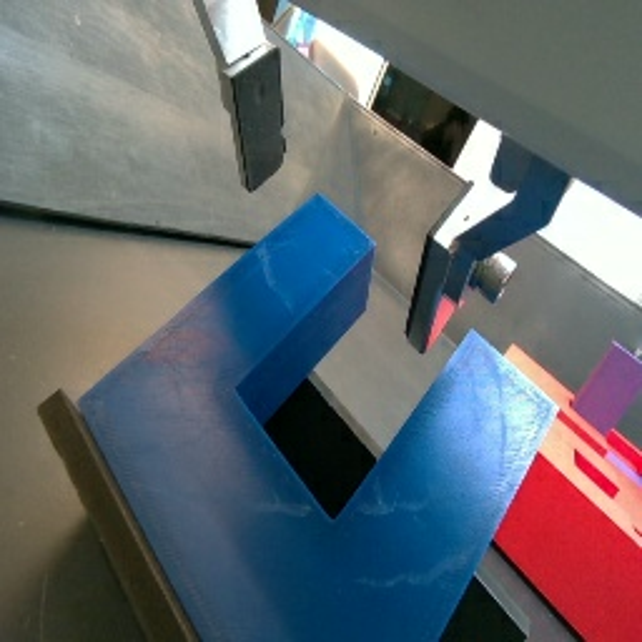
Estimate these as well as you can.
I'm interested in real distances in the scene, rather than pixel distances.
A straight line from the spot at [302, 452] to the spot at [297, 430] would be 7 mm long.
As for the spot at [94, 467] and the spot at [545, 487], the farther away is the spot at [545, 487].
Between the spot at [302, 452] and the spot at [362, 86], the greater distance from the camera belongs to the spot at [362, 86].
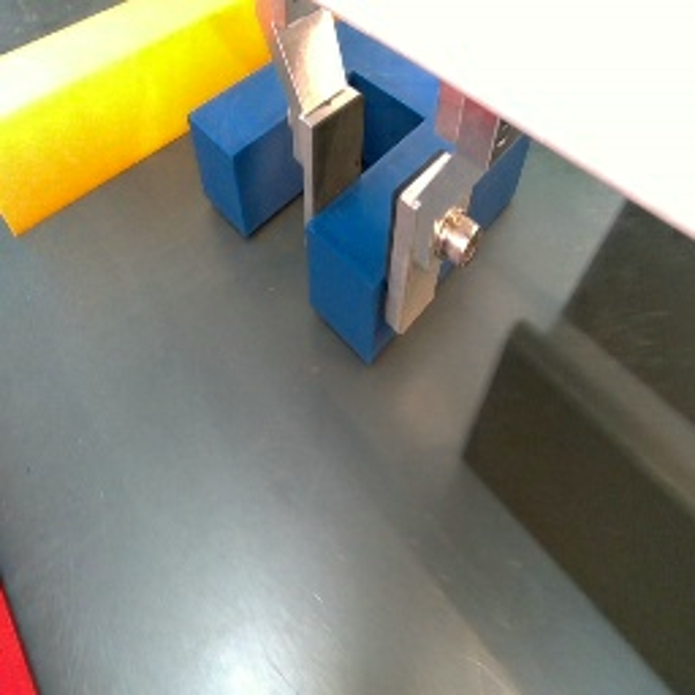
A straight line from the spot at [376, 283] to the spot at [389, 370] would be 28 mm long.
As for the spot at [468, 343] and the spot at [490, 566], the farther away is the spot at [468, 343].
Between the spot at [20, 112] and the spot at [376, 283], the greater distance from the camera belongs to the spot at [20, 112].
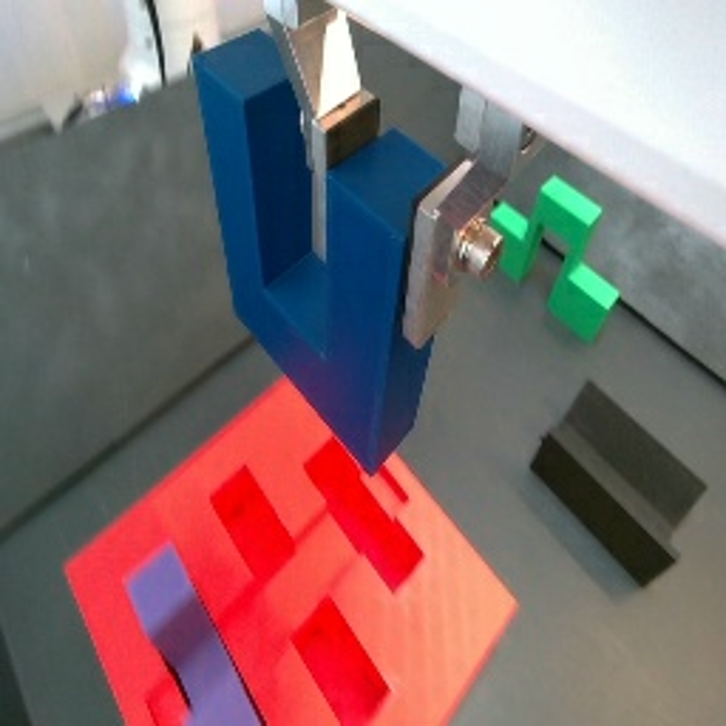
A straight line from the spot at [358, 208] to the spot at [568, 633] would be 348 mm long.
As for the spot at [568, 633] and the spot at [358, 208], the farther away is the spot at [568, 633].
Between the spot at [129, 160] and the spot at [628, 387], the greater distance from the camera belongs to the spot at [628, 387].
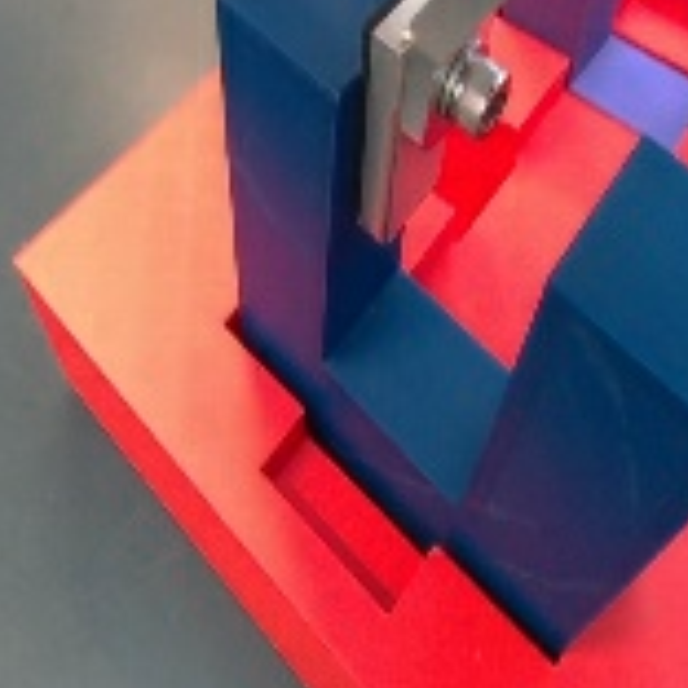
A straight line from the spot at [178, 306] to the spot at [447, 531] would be 87 mm long.
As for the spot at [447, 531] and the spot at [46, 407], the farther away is the spot at [46, 407].
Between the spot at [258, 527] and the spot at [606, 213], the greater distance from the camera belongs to the spot at [258, 527].
